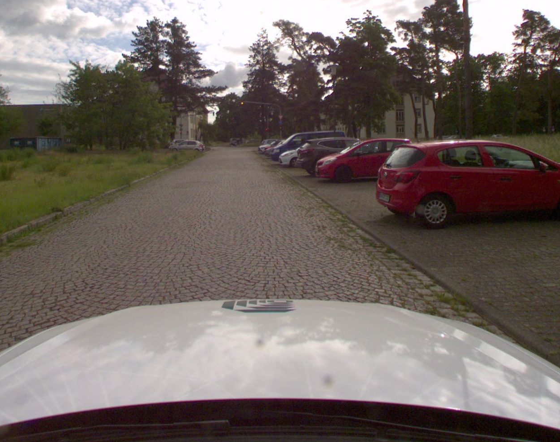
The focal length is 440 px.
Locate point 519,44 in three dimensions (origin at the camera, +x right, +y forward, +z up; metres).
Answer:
(40.22, 71.76, 29.25)

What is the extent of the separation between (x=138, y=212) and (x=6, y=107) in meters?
76.9

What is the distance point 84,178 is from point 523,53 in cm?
7856

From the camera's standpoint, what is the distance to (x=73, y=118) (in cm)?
4411

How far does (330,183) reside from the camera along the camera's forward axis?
15223mm

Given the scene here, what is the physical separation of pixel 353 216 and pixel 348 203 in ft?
5.71

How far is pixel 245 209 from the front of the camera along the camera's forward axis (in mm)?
9384

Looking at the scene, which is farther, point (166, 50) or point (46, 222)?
point (166, 50)

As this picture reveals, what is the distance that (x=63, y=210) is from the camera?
31.4 feet

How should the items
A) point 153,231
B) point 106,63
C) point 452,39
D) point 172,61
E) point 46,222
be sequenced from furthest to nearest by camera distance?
point 172,61 → point 452,39 → point 106,63 → point 46,222 → point 153,231

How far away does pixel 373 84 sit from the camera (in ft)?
166

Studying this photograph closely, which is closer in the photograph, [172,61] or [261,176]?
[261,176]

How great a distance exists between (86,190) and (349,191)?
302 inches

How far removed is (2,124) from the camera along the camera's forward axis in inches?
2652

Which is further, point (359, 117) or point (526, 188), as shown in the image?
point (359, 117)

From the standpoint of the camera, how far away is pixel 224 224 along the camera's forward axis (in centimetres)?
784

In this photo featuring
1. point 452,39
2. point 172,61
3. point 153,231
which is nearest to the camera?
point 153,231

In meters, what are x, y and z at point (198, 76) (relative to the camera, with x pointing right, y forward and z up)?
(-13.32, 67.12, 22.91)

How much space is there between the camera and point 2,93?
67569 millimetres

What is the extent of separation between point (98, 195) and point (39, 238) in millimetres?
5074

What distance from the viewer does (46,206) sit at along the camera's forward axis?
943cm

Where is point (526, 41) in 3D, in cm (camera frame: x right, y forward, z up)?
(4006, 6934, 2866)

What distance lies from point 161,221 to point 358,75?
45562 millimetres
